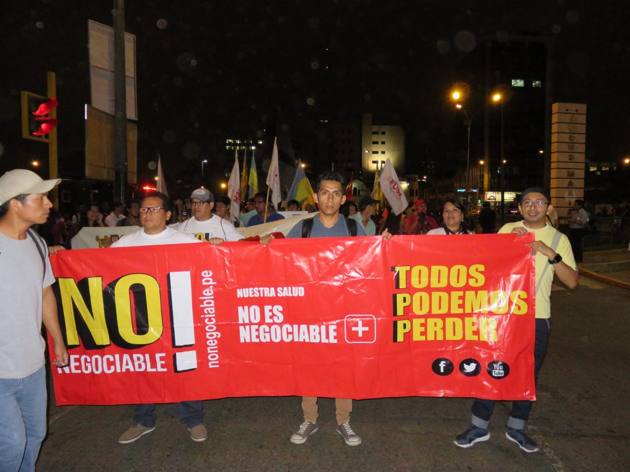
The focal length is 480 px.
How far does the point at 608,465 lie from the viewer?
10.8ft

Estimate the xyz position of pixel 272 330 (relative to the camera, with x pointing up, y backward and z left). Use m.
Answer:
(-0.76, -3.82, 0.34)

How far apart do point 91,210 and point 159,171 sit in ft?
9.88

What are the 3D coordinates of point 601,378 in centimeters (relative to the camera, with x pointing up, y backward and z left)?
(-150, -502, -301)

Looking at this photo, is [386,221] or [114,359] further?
[386,221]

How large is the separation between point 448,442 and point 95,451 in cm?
270

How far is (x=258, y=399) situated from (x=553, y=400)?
110 inches

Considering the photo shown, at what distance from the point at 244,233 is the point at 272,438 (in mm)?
4473

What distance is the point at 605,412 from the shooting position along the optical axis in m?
4.17

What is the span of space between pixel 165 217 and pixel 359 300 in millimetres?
1729

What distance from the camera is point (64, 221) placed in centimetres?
1148

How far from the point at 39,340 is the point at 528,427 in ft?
12.1

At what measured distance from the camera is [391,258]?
3.82 metres

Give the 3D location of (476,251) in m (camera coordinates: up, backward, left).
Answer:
(-0.12, -3.80, -1.29)

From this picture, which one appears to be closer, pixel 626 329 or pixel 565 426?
pixel 565 426

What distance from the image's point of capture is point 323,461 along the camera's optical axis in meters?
3.40

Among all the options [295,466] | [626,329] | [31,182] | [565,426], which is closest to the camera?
[31,182]

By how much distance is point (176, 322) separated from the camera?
12.5 feet

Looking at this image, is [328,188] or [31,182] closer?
[31,182]

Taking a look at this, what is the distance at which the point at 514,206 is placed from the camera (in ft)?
175

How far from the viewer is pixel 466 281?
12.4ft

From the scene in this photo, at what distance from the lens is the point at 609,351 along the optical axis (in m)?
5.95

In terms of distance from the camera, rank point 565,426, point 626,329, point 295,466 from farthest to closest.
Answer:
1. point 626,329
2. point 565,426
3. point 295,466
